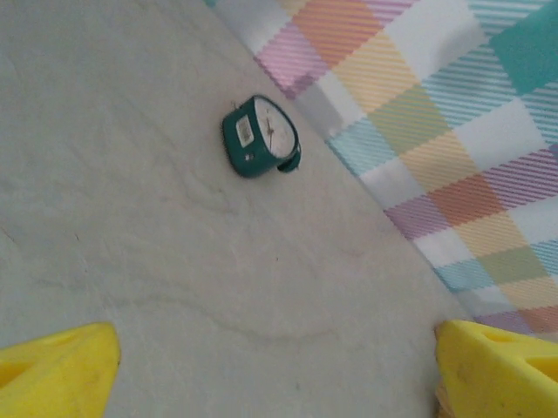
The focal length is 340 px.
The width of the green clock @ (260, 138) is 3.7 inches.
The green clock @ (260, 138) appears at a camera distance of 14.8 inches.
